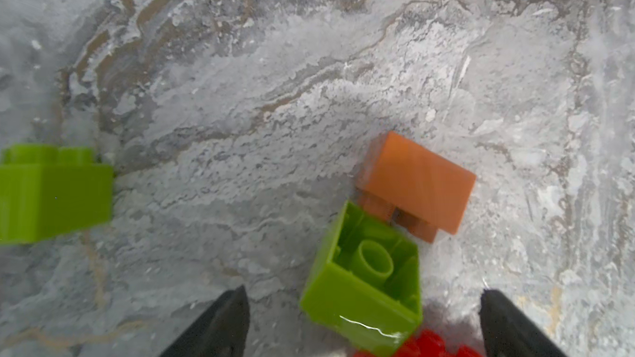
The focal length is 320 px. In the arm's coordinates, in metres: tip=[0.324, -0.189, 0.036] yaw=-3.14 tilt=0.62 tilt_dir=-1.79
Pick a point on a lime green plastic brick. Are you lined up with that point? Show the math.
Lime green plastic brick: at (28, 198)
Where the gripper would land if lowered straight down: (364, 309)
Gap right in the image ~ -0.092 m
Gap up in the image ~ 0.032 m
Image right, in the arm's axes = (cos(yaw), sin(yaw)) = (cos(-3.14), sin(-3.14)) = (-1.000, -0.002)
Image up, in the arm's axes = (-sin(yaw), cos(yaw)) = (0.002, -1.000)
Move = gap right * image right + gap up * image up = -0.092 * (-1.000, -0.002) + 0.032 * (0.002, -1.000) = (0.092, -0.032) m
Target = tip + move = (0.324, -0.189) + (0.092, -0.032) = (0.416, -0.221) m
Length of the move = sqrt(0.092**2 + (-0.032)**2) = 0.097 m
Lined up (within 0.02 m)? 0.097 >= 0.02, so no
